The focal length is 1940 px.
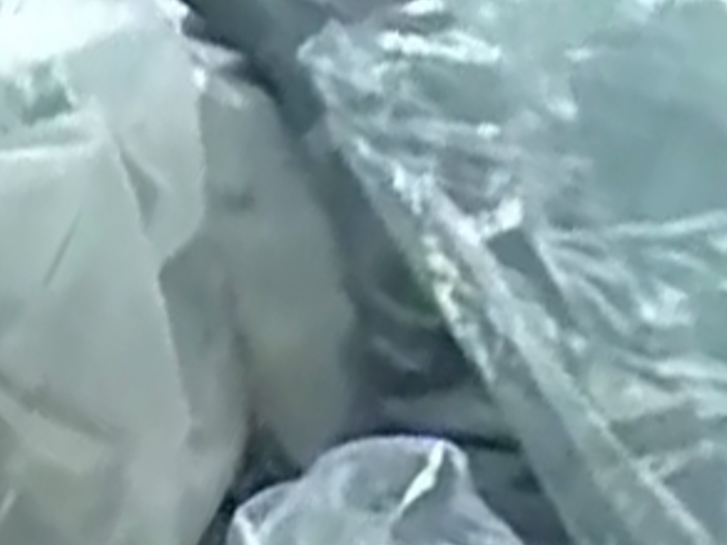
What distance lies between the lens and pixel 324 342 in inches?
23.71

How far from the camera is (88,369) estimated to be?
0.49 meters

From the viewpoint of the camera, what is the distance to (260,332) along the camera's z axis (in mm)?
612

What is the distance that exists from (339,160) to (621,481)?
13.6 centimetres

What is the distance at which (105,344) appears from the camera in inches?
19.26

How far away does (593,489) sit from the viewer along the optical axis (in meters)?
0.55

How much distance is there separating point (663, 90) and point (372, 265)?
10.4 centimetres

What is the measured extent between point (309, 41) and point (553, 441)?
17.5 centimetres

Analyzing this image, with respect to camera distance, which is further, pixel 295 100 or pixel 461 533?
pixel 295 100

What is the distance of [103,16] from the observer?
556 mm

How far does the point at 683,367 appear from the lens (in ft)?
2.01

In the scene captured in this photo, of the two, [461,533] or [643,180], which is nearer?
[461,533]

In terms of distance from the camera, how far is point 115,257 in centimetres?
49.1

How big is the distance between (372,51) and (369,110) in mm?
21

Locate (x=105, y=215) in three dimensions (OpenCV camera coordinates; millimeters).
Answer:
(-65, -15, 488)

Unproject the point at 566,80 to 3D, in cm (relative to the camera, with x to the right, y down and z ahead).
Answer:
(6.3, -6.0, 62.2)

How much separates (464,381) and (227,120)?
12.3 centimetres

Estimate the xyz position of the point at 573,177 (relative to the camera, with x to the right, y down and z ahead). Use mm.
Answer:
(64, -29, 608)

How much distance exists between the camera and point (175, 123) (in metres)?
0.57
